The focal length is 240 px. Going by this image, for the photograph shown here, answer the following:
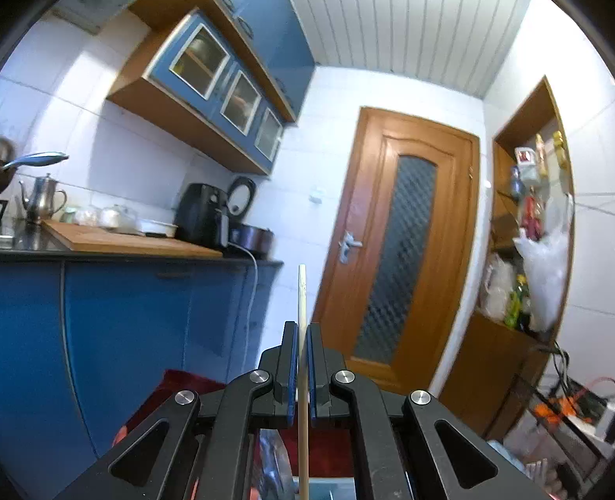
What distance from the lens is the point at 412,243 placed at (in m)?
1.313

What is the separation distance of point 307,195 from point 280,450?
1433mm

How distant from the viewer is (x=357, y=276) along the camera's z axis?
136.6 cm

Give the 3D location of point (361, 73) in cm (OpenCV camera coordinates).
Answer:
(41.0, -135.6, 146.1)

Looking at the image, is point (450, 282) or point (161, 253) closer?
point (161, 253)

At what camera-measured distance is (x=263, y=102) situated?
1.185m

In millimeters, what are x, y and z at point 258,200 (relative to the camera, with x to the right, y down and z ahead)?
(-324, -328, 1557)

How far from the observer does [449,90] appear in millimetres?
1304

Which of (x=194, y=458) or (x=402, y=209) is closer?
(x=194, y=458)

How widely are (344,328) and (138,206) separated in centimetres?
129.1

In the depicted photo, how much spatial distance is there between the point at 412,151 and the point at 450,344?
1.208m

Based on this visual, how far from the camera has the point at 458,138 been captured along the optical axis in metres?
1.270

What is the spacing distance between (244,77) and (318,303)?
51.64 inches

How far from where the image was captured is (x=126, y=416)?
45.3 cm

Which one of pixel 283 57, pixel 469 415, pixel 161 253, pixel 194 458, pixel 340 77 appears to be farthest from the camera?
pixel 340 77

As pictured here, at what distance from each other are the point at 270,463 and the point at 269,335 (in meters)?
1.417

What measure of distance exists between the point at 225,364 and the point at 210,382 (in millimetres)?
792

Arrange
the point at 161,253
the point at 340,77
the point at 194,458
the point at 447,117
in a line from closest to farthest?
1. the point at 194,458
2. the point at 161,253
3. the point at 447,117
4. the point at 340,77

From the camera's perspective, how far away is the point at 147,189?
3.144 ft

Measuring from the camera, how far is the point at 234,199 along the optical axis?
4.502ft

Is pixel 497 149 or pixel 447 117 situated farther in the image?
pixel 447 117

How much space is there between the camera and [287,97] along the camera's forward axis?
1275 millimetres

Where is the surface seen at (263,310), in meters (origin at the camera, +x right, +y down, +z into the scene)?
(-0.265, 0.368, 1.428)
